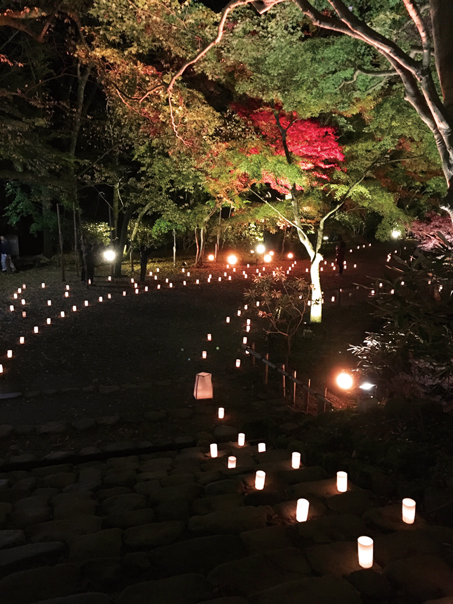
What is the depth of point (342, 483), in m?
3.71
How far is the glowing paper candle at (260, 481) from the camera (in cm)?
393.0
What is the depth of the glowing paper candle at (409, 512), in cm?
313.7
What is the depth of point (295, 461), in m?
4.44
